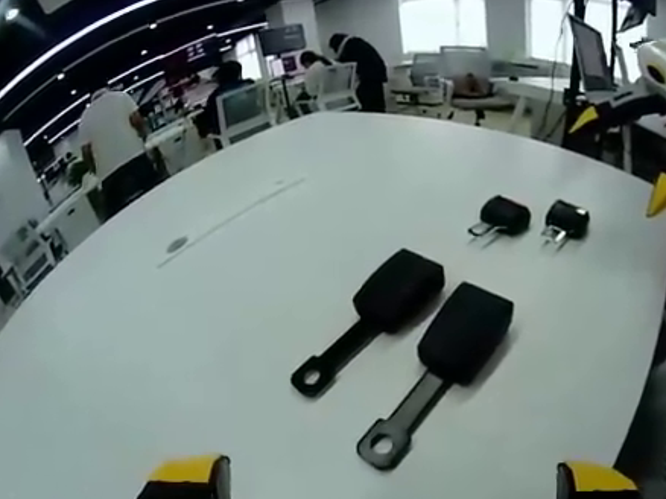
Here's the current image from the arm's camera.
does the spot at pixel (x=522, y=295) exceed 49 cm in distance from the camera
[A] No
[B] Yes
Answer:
A
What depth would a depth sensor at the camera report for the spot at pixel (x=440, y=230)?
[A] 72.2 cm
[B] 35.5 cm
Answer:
B
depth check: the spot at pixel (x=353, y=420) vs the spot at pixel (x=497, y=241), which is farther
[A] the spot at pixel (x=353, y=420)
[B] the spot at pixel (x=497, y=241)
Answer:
B
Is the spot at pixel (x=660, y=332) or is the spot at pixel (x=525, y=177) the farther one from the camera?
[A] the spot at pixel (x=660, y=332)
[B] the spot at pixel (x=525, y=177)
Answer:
B
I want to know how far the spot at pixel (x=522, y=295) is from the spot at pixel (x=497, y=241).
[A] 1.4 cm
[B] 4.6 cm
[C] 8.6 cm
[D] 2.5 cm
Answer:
C
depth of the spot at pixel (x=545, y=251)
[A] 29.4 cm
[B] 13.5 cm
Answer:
A
